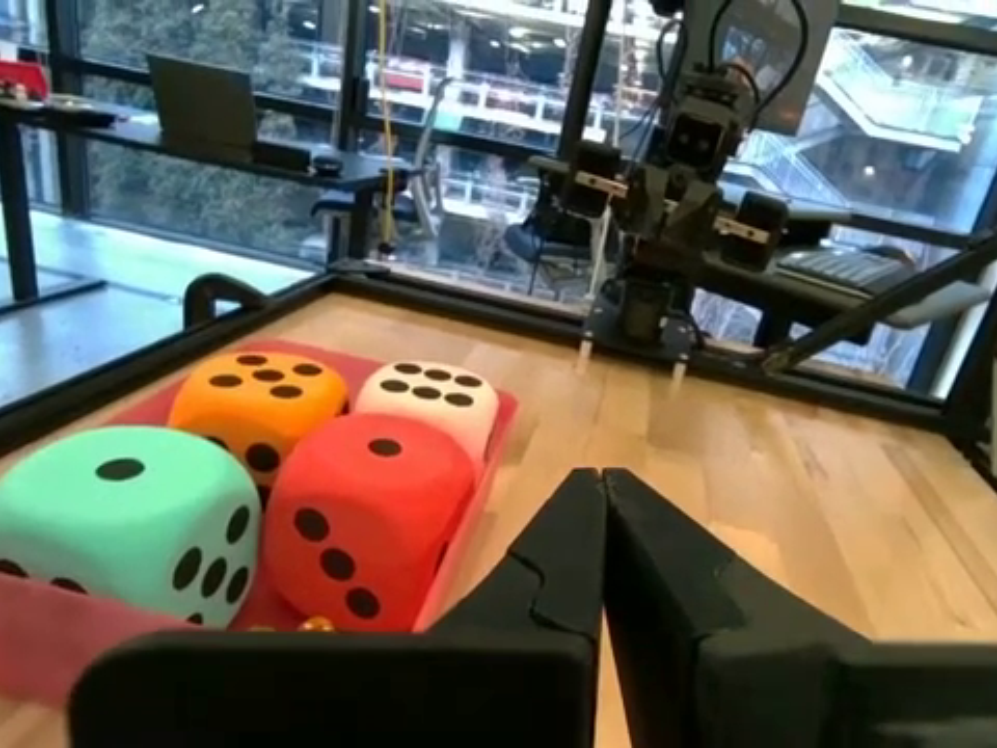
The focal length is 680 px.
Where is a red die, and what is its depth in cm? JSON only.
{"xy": [372, 487], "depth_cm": 26.3}
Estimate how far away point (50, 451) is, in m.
0.25
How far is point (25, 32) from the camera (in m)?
2.70
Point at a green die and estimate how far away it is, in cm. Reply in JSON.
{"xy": [119, 516], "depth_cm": 22.9}
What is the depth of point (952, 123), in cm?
228.1
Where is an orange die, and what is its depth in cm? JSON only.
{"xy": [254, 402], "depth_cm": 30.0}
